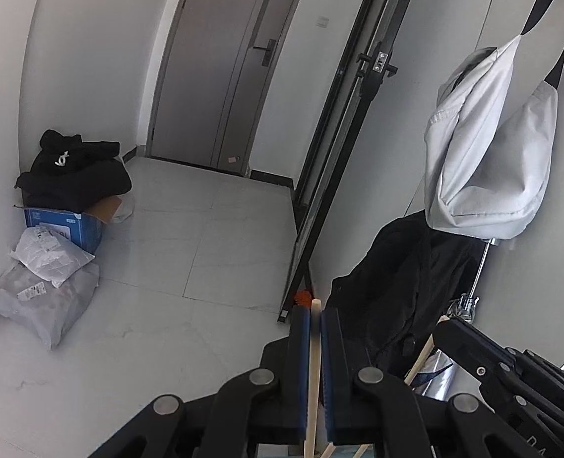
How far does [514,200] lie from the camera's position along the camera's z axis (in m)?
0.299

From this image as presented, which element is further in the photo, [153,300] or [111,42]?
[111,42]

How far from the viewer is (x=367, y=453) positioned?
0.383 m

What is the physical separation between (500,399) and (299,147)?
7.785ft

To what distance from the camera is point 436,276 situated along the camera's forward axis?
0.407 m

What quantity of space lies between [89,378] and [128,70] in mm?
1741

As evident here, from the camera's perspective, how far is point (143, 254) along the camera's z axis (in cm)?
130.9

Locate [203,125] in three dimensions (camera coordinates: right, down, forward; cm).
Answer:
(-62.1, -80.9, 224.3)

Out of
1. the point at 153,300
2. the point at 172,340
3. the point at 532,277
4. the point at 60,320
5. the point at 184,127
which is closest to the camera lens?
the point at 532,277

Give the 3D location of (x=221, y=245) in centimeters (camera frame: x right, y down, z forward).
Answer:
(-30.8, 8.3, 154.9)

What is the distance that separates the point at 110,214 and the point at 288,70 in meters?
1.627

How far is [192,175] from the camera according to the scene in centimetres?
221.5

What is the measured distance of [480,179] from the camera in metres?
0.365

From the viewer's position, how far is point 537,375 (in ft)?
0.379

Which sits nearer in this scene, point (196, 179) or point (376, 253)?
point (376, 253)

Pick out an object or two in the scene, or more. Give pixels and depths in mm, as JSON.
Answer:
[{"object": "blue cardboard box", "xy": [65, 229], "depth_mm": 984}]

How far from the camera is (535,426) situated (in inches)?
2.51

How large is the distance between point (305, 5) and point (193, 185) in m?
1.541
